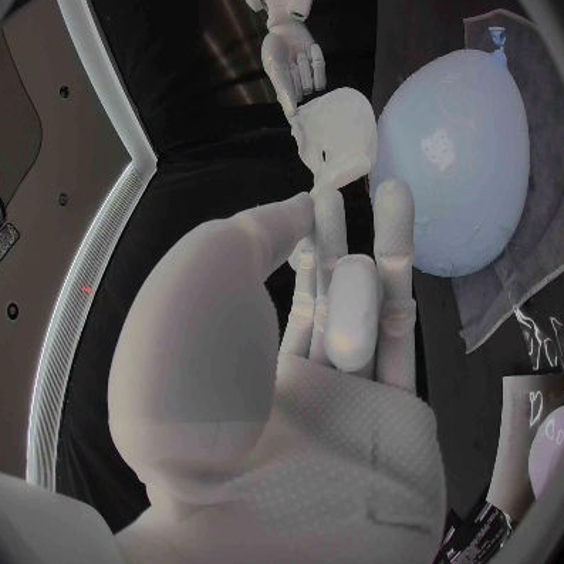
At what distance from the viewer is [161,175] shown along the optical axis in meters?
1.19

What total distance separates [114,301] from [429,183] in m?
1.30

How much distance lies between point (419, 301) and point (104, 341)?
131.9cm

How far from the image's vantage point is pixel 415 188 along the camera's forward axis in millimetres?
126

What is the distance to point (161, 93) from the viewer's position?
0.87 meters

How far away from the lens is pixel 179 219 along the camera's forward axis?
3.169 ft

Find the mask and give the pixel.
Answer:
(338, 137)

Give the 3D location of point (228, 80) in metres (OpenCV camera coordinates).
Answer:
(-0.300, -0.928, 0.837)

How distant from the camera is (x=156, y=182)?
116.9 cm

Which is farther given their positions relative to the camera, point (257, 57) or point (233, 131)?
point (233, 131)

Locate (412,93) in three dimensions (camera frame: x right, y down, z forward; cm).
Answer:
(11.3, -12.4, 10.9)

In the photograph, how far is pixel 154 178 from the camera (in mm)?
1205

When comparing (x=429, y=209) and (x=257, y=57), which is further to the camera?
(x=257, y=57)

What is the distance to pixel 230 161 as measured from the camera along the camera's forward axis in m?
1.07

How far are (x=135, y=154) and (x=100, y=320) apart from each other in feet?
3.20

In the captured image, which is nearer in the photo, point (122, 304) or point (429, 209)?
point (429, 209)

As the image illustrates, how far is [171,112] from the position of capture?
0.98 meters

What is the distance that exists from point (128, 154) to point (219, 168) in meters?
0.74

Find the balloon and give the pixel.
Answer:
[452, 158]
